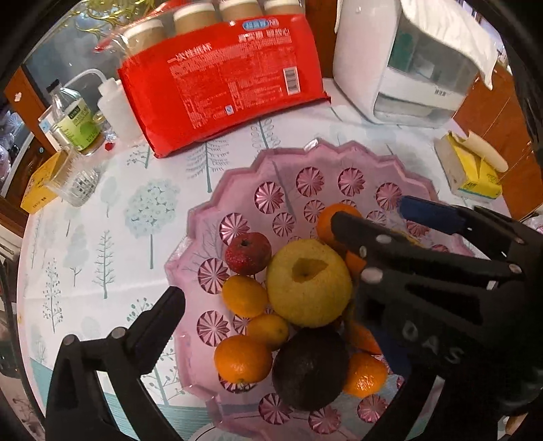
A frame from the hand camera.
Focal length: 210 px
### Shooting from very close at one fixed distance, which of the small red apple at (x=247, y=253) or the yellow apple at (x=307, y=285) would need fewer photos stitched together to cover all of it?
the small red apple

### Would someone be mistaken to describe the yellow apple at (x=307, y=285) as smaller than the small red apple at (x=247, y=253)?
yes

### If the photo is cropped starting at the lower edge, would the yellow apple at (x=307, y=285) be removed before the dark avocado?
no

